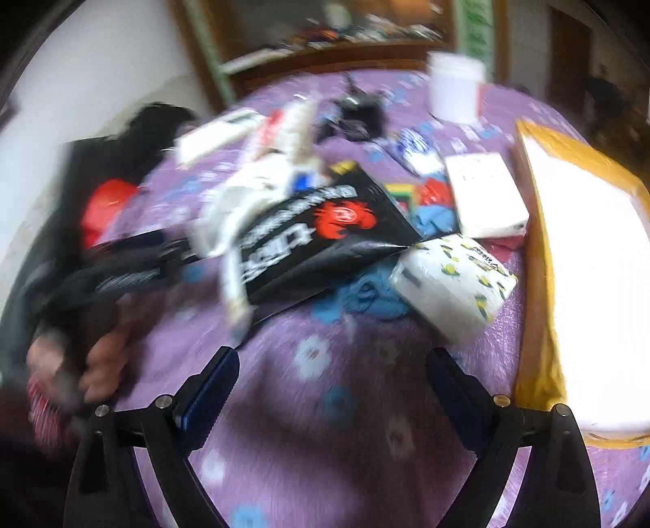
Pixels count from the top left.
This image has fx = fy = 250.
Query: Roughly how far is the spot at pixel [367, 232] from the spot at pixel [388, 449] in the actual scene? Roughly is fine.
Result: 117 mm.
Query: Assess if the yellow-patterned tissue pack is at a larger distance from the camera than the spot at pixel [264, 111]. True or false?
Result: False.
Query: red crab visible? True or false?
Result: True.
